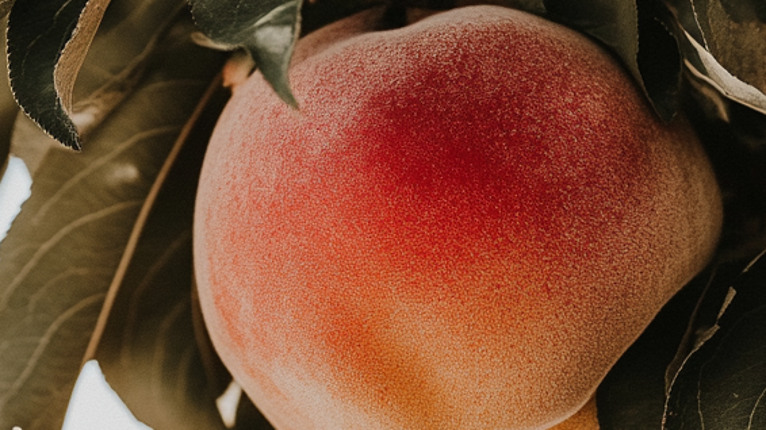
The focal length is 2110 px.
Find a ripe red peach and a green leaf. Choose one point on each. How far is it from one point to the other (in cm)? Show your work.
Ripe red peach: at (443, 249), depth ≈ 27.6 cm
Green leaf: at (65, 294), depth ≈ 32.7 cm
Difference across the image ≈ 5.6 cm
Depth difference = 32.7 - 27.6 = 5.1 cm
Total distance = √(difference across the image² + depth difference²) = √(5.6² + 5.1²) = 7.6 cm
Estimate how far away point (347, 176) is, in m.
0.28
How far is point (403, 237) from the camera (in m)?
0.28
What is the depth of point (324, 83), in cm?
28.9
